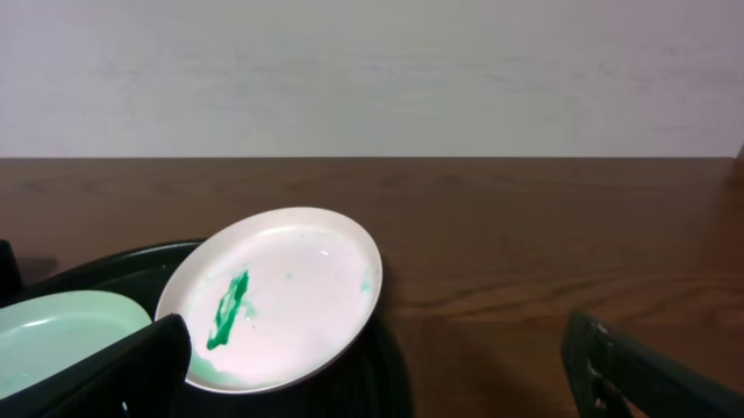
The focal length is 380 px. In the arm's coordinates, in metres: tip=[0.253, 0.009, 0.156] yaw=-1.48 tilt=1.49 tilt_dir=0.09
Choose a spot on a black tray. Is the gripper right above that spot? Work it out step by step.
Black tray: pixel (360, 388)
Spot straight below the gripper: below the picture
Offset right in the picture ≈ -0.012 m
Offset up in the picture ≈ 0.101 m
Picture right, in the arm's axes = (cos(yaw), sin(yaw)) = (cos(-1.48), sin(-1.48)) = (0.091, -0.996)
Picture up, in the arm's axes = (-sin(yaw), cos(yaw)) = (0.996, 0.091)
Move = offset right × picture right + offset up × picture up = -0.012 × (0.091, -0.996) + 0.101 × (0.996, 0.091) = (0.100, 0.021) m
Goal = tip + move = (0.253, 0.009) + (0.100, 0.021) = (0.353, 0.030) m
Length of the move = √(0.100² + 0.021²) = 0.102 m
Lined up (within 0.02 m)? 0.102 ≥ 0.02, so no
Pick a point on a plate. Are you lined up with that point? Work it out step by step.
Plate: pixel (272, 290)
Spot straight below the gripper: below the picture
Offset right in the picture ≈ -0.089 m
Offset up in the picture ≈ 0.182 m
Picture right, in the arm's axes = (cos(yaw), sin(yaw)) = (cos(-1.48), sin(-1.48)) = (0.091, -0.996)
Picture up, in the arm's axes = (-sin(yaw), cos(yaw)) = (0.996, 0.091)
Move = offset right × picture right + offset up × picture up = -0.089 × (0.091, -0.996) + 0.182 × (0.996, 0.091) = (0.173, 0.105) m
Goal = tip + move = (0.253, 0.009) + (0.173, 0.105) = (0.426, 0.114) m
Length of the move = √(0.173² + 0.105²) = 0.202 m
Lined up (within 0.02 m)? 0.202 ≥ 0.02, so no
